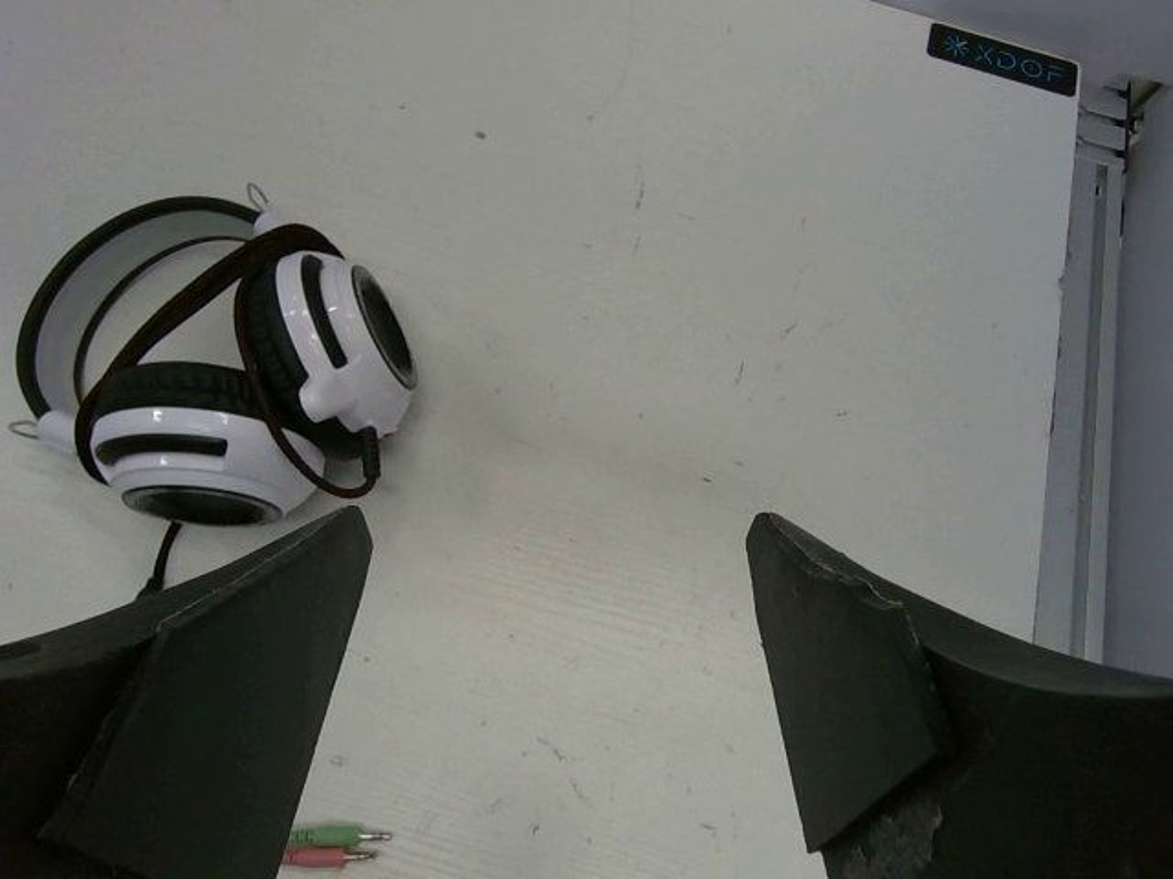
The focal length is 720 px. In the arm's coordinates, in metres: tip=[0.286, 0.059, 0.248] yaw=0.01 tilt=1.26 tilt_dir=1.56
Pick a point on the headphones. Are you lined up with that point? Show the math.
Headphones: pixel (239, 403)
Spot straight below the gripper: (549, 648)
Gap right in the picture ≈ -0.134 m
Gap up in the picture ≈ 0.088 m
Picture right, in the arm's axes = (cos(yaw), sin(yaw)) = (cos(0.01), sin(0.01)) = (1.000, 0.010)
Picture up, in the arm's axes = (-sin(yaw), cos(yaw)) = (-0.010, 1.000)
Move = gap right × picture right + gap up × picture up = -0.134 × (1.000, 0.010) + 0.088 × (-0.010, 1.000) = (-0.135, 0.087) m
New position = tip + move = (0.286, 0.059) + (-0.135, 0.087) = (0.151, 0.146) m
Length of the move = √((-0.135)² + 0.087²) = 0.161 m
Lined up (within 0.02 m)? 0.161 ≥ 0.02, so no
